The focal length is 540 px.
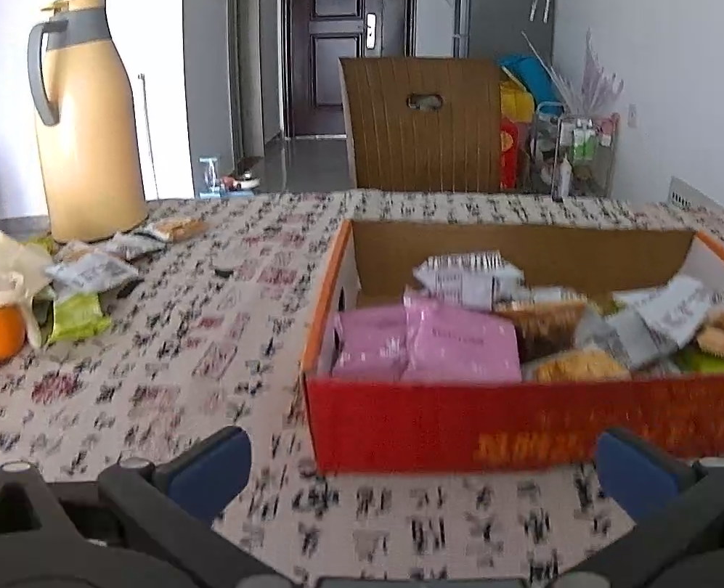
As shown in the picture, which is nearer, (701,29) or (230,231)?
(230,231)

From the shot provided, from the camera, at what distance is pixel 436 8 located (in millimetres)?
4211

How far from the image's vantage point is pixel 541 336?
32.0cm

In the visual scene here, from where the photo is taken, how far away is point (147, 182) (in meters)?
2.796

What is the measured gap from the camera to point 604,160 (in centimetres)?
200.0

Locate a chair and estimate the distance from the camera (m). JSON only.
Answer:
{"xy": [425, 125], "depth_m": 1.224}

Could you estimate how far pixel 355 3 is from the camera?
425.2 cm

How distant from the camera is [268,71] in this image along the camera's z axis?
4063 mm

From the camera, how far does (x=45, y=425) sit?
1.071 ft

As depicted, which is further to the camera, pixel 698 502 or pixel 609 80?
pixel 609 80

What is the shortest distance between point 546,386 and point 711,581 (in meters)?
0.204

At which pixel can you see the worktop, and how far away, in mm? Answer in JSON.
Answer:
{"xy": [160, 393], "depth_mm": 361}

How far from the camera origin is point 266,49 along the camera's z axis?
3977 mm

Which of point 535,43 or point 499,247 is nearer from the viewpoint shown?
point 499,247

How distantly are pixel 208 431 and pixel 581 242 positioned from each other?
0.340 metres

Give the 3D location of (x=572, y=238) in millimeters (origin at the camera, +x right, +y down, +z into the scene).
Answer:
(182, -49, 446)

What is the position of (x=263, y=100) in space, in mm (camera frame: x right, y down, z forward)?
(-786, -1492, 3998)

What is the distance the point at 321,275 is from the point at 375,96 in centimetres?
79.5

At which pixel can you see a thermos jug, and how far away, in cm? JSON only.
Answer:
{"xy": [86, 125], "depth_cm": 57.4}

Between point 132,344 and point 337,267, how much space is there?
188 millimetres

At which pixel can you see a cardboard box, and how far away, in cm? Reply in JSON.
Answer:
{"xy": [566, 422], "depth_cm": 26.1}
